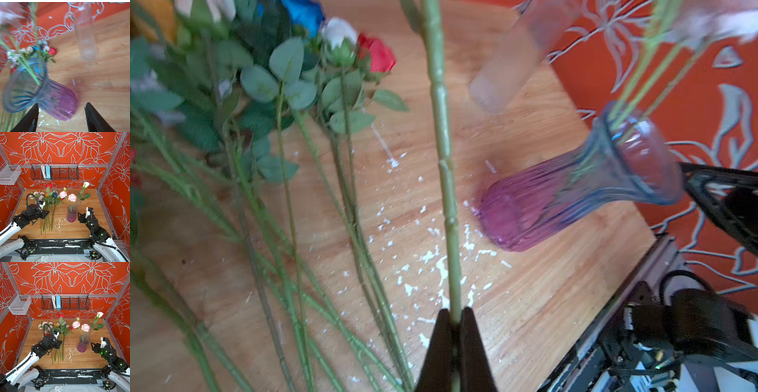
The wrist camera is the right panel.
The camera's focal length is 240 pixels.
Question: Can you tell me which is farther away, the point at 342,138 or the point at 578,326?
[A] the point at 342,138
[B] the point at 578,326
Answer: [B]

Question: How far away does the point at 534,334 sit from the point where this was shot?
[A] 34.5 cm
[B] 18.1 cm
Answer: [A]

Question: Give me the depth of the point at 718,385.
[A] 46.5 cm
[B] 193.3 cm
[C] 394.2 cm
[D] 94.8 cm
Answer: [A]

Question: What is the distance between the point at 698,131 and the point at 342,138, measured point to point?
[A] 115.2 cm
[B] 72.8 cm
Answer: [B]

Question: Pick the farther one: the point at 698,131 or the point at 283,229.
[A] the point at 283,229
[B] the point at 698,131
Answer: [B]

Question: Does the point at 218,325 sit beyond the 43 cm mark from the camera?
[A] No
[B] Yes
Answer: [A]

